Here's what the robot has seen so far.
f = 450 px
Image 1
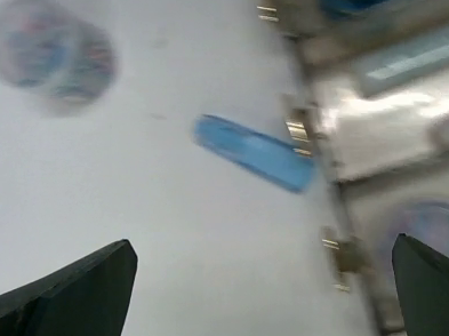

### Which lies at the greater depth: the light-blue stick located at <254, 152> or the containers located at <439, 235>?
the light-blue stick

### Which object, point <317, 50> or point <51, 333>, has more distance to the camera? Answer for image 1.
point <317, 50>

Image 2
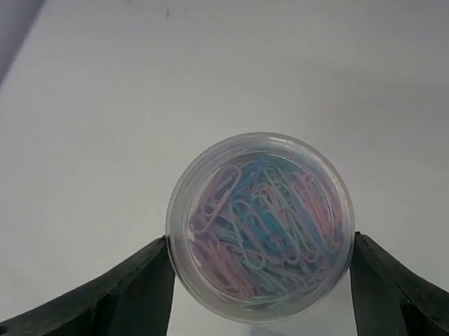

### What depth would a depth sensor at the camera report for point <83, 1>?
43.3cm

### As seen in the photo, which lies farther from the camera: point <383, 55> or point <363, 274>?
point <383, 55>

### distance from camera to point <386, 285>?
9.8cm

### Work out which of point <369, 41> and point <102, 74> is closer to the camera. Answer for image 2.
point <369, 41>

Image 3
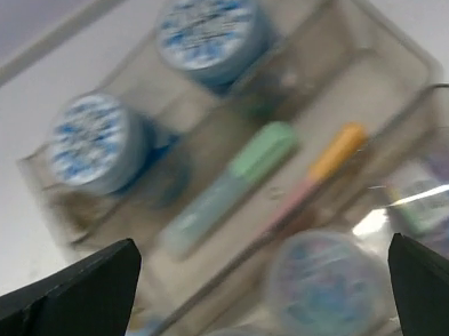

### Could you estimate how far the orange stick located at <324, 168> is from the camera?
26.5cm

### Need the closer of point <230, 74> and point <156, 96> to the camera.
point <230, 74>

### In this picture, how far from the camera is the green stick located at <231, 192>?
29.9cm

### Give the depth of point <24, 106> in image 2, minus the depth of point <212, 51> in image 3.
16.5cm

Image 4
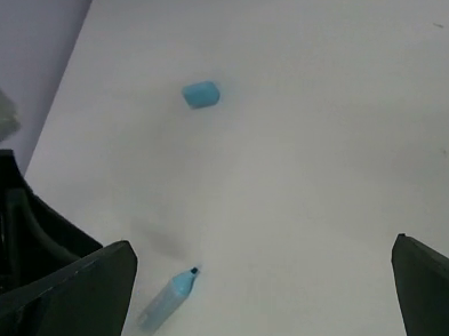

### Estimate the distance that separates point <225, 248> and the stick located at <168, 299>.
7.8cm

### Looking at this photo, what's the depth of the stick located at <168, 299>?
43.5cm

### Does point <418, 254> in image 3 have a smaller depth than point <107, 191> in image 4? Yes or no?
yes

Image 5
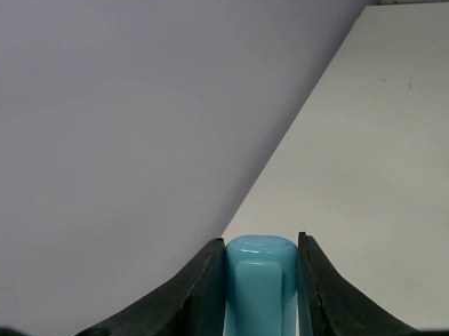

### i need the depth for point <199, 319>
9.1cm

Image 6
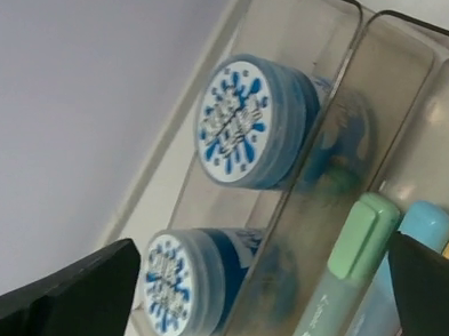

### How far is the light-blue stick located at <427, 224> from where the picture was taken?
18.8cm

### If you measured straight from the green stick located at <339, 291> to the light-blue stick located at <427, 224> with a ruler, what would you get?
6.1cm

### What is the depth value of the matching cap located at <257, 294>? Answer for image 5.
13.3cm

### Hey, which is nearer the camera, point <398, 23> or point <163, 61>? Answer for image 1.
point <398, 23>

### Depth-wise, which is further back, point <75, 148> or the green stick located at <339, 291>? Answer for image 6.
point <75, 148>

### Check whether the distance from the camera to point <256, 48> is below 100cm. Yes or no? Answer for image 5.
yes

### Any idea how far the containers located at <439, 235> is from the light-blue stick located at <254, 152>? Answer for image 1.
12.2cm

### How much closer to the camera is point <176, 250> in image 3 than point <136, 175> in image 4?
24.4cm

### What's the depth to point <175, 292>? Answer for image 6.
24.8cm

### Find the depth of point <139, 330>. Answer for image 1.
31.9cm

